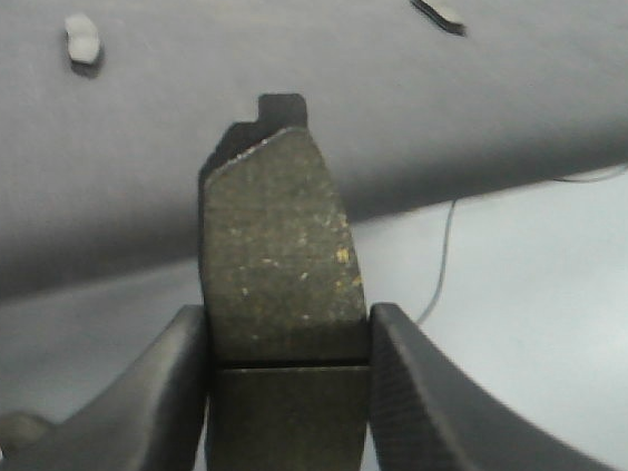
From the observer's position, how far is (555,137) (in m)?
0.633

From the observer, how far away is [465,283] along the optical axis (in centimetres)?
152.2

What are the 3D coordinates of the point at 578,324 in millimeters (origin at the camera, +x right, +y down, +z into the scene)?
(685, 230, 1490)

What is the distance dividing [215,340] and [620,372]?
5.019 ft

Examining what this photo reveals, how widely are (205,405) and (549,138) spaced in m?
0.597

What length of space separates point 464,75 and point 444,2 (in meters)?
0.165

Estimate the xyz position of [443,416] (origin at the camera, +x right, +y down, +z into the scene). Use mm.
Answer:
(18, 26, 82)

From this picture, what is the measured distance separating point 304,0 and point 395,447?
0.747 meters

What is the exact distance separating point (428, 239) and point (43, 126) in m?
1.200

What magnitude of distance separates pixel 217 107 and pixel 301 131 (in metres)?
0.443

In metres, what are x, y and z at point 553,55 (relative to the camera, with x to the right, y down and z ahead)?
(0.319, -0.241, 0.740)

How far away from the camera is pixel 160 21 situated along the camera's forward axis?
0.658m

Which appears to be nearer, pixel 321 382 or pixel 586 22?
pixel 321 382

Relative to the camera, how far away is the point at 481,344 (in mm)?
1412

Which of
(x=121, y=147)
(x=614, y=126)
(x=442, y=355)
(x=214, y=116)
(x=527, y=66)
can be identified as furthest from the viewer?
(x=527, y=66)

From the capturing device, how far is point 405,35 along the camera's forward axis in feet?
2.365

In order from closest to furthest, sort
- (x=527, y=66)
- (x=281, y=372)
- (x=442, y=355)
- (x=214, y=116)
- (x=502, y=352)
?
(x=442, y=355), (x=281, y=372), (x=214, y=116), (x=527, y=66), (x=502, y=352)

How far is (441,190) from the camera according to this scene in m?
0.587

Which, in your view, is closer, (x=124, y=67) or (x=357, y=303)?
(x=357, y=303)

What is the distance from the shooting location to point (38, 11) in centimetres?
63.5

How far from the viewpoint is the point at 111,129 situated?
51.7cm

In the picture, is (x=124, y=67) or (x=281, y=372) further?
(x=124, y=67)

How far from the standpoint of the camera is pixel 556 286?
1553 millimetres
